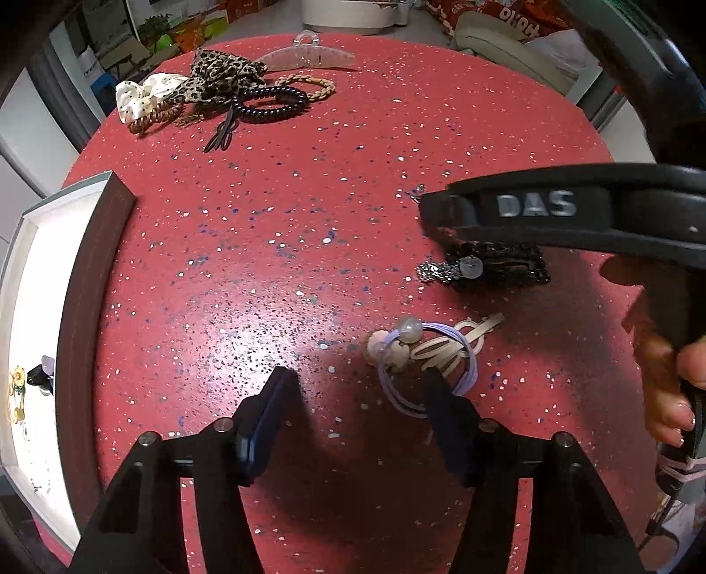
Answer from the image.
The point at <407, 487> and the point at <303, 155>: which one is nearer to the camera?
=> The point at <407, 487>.
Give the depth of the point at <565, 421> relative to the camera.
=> 5.0 inches.
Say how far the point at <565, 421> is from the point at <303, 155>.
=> 9.9 inches.
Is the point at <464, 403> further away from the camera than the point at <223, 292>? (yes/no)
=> No.
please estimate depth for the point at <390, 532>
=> 4.1 inches.
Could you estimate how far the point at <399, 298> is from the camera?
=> 5.5 inches.
